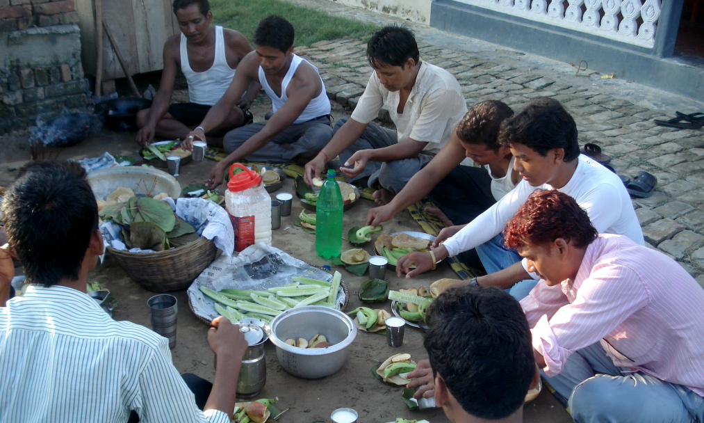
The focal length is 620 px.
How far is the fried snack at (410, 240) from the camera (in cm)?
432.0
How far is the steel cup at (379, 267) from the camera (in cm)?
401.6
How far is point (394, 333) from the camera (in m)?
3.44
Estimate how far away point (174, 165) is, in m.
5.40
